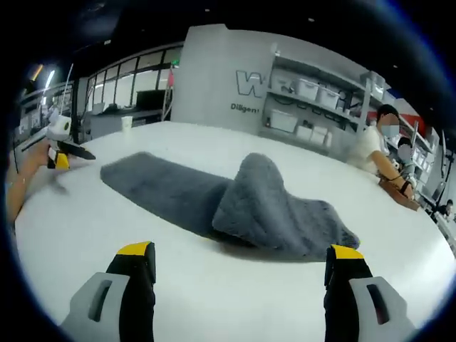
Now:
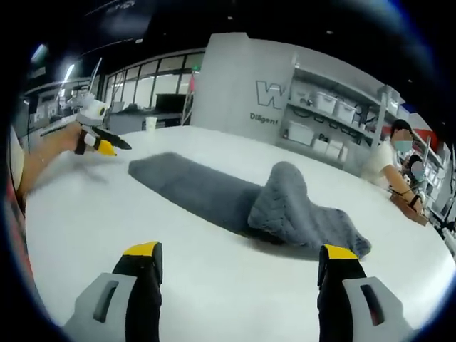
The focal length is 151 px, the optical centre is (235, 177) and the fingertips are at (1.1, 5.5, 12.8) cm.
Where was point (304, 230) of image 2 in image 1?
[279, 230]
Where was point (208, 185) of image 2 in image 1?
[177, 184]
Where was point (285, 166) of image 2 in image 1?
[256, 158]
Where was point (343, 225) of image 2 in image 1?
[327, 219]
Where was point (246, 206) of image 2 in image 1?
[213, 205]
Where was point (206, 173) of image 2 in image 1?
[176, 171]
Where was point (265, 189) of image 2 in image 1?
[232, 186]
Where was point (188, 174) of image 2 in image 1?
[158, 175]
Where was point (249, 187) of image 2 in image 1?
[220, 183]
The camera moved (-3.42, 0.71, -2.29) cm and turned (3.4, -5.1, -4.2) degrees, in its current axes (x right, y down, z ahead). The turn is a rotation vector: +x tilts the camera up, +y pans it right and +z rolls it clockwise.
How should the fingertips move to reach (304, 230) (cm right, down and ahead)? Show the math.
In image 1: (279, 230)
Lens distortion: too large to triangulate
Estimated depth ≈ 20.4 cm
Right of the camera ≈ 10.5 cm
Down from the camera ≈ 8.1 cm
From the fingertips = (right, down, depth) − fingertips = (10.5, 8.1, 20.4) − (1.1, 5.5, 12.8) = (9.4, 2.6, 7.6) cm
Between the fingers? no
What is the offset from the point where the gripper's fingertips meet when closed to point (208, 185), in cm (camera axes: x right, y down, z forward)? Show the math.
In image 1: (177, 184)
Lens distortion: too large to triangulate
Estimated depth ≈ 31.7 cm
Right of the camera = (x − centre x) × depth ÷ focal length = (208 − 235) × 31.7 ÷ 151 = -5.7 cm
Down from the camera = (y − centre y) × depth ÷ focal length = (185 − 177) × 31.7 ÷ 151 = 1.7 cm
From the fingertips = (right, down, depth) − fingertips = (-5.7, 1.7, 31.7) − (1.1, 5.5, 12.8) = (-6.8, -3.8, 18.9) cm
Between the fingers? no
